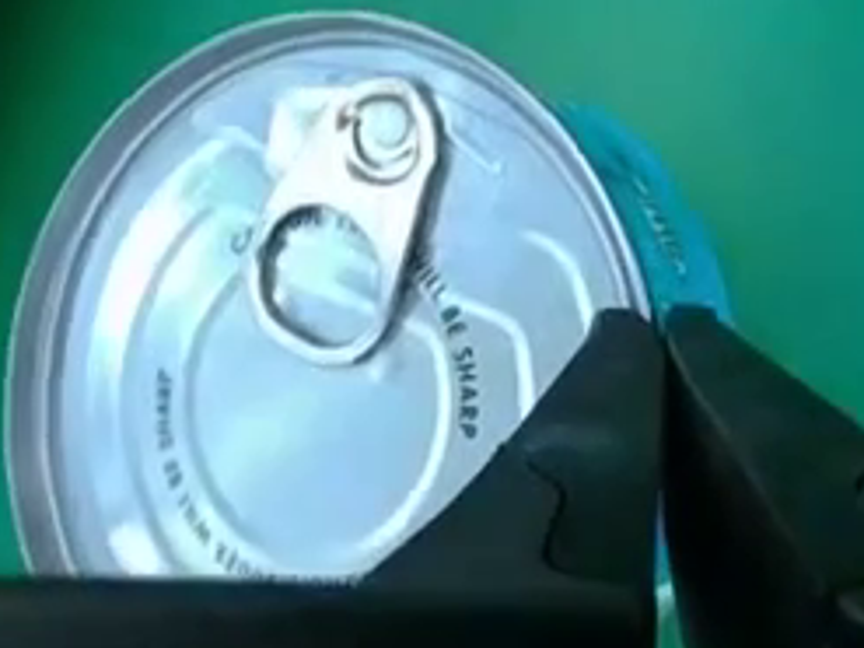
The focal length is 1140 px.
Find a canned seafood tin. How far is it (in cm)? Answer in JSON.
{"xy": [330, 260], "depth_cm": 12.4}
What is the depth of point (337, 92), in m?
0.125
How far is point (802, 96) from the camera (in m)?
0.169
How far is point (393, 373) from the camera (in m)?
0.120
